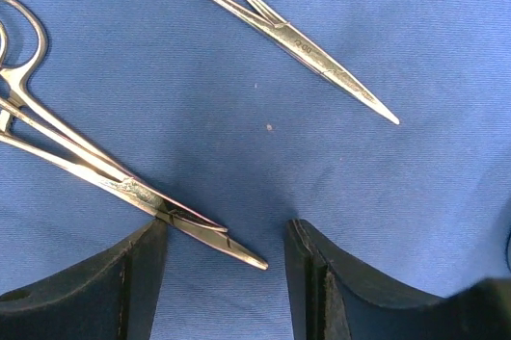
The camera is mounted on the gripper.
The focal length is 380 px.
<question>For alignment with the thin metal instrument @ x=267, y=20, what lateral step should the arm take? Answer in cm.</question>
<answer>Right by 1.6 cm.</answer>
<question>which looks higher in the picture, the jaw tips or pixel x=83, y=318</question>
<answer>The jaw tips.</answer>
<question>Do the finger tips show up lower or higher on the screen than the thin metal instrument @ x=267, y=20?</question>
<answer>Lower.</answer>
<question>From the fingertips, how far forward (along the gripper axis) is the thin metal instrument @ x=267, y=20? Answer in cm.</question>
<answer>4.3 cm.</answer>
